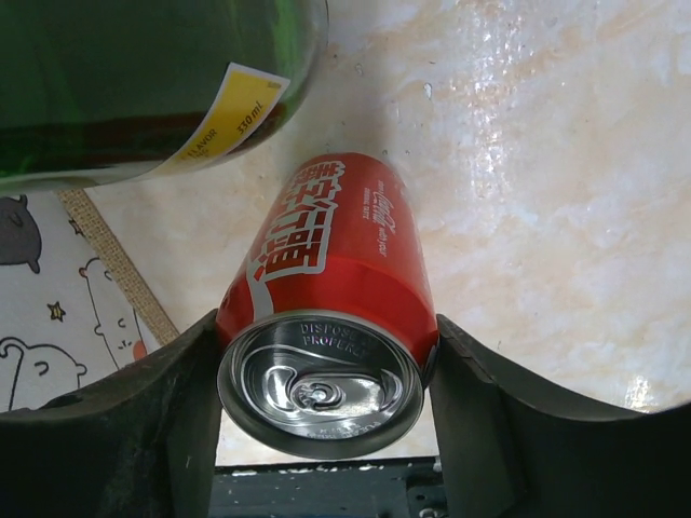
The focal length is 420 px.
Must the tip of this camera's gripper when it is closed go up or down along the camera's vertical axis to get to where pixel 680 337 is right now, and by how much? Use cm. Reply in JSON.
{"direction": "down", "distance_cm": 2.2}

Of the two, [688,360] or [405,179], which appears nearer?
[405,179]

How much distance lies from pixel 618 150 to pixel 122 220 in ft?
0.79

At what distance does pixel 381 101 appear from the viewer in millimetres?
181

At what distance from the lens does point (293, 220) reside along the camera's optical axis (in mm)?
132

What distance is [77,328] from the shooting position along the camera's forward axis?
18.7 cm

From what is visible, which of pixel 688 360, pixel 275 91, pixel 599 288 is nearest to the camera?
pixel 275 91

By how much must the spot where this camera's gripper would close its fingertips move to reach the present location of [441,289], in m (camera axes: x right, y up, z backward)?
(0.055, 0.006, -0.079)

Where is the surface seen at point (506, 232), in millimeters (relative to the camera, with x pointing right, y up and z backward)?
(80, 15, -209)

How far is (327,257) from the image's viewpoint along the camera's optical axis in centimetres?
11.0

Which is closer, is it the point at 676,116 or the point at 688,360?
the point at 676,116

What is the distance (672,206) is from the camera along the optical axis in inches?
7.75

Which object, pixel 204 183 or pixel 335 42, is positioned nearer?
pixel 335 42

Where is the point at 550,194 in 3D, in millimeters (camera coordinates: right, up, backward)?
(96, 32, -198)

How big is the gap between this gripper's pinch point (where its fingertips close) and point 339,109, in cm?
9.4

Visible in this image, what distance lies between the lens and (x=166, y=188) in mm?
208

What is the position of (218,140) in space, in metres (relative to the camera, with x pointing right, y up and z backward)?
(-0.025, 0.024, -0.083)

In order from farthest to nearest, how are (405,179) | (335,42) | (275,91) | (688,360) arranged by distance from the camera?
1. (688,360)
2. (405,179)
3. (335,42)
4. (275,91)

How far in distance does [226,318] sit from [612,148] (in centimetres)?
17.9

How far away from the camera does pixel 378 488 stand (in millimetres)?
66

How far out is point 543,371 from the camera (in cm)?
25.3

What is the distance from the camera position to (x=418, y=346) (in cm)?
10.6

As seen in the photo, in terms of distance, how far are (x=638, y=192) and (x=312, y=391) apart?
0.18 m

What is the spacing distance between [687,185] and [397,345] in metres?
0.18

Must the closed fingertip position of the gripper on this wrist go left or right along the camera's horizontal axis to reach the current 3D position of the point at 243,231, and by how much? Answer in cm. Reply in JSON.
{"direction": "left", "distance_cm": 4.8}

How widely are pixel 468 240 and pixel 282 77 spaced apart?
14.5cm

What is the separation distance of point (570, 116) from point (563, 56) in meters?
0.03
